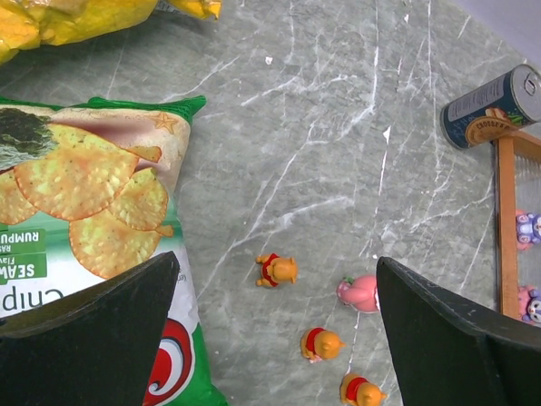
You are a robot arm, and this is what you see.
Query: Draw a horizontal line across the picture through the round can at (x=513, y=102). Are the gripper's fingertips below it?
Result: yes
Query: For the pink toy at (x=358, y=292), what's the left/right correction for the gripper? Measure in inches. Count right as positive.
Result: +2.9
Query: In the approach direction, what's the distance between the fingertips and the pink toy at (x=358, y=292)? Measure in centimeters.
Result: 8.8
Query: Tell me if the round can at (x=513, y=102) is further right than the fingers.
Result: yes
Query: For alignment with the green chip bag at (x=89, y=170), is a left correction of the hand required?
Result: yes
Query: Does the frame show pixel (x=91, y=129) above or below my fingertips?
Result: above
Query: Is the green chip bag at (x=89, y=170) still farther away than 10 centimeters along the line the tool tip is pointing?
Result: no
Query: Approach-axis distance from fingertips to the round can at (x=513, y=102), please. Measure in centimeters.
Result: 29.5
